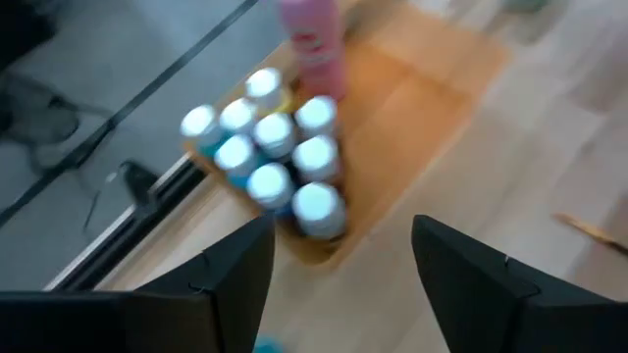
dist the point at 38,61 to the point at 609,66 (inches):
104.4
camera-nearest of the point at 319,132 and the point at 320,68:
point at 319,132
the point at 609,66 depth (inches):
12.5
camera range to the point at 609,213 (inches):
10.4
the point at 53,132 camera distance (inches):
56.8
depth reading for the point at 38,61 (inches):
76.4
viewer distance to the point at 54,88 (inches):
71.2
